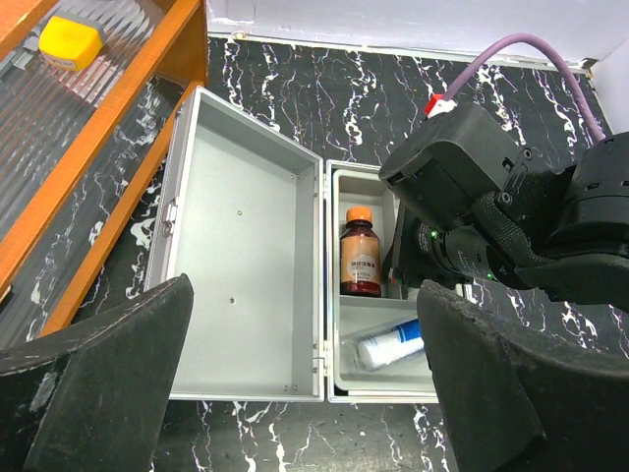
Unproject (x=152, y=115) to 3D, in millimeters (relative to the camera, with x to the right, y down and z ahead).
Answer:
(-219, -174, 543)

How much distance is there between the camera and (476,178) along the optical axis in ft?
0.680

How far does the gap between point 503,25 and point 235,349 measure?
0.758 m

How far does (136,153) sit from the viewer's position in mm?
515

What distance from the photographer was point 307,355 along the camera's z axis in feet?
1.176

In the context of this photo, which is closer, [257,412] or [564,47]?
[257,412]

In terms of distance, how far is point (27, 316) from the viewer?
1.365ft

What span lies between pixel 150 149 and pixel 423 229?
0.373 m

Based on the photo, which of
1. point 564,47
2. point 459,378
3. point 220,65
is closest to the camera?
point 459,378

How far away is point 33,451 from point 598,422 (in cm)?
9.3

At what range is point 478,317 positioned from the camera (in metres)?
0.102

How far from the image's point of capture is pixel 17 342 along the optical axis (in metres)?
0.405

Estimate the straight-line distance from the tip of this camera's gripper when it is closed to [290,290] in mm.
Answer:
245

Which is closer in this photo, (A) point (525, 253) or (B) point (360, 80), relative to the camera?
(A) point (525, 253)

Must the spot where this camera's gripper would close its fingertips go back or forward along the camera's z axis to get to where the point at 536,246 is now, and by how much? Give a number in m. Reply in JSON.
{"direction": "forward", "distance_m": 0.055}

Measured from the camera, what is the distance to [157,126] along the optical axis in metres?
0.538

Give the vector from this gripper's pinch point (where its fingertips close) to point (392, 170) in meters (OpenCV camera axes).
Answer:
(0.053, -0.060, 0.084)

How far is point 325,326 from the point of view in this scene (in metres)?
0.359

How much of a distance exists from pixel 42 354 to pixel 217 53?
633mm

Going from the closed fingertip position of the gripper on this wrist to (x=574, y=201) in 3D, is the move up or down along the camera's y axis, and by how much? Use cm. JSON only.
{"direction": "up", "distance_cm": 3.8}

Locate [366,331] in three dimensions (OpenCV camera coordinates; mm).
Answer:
(59, 94, 390)

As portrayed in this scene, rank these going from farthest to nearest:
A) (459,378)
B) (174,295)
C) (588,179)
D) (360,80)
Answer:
(360,80), (588,179), (174,295), (459,378)

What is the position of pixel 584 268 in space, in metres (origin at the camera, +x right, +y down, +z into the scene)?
(0.128, 0.014, 0.176)

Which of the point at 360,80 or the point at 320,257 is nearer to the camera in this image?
the point at 320,257

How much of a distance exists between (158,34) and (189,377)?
34.8 centimetres

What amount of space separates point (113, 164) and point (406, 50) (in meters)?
0.543

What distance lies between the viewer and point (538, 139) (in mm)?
689
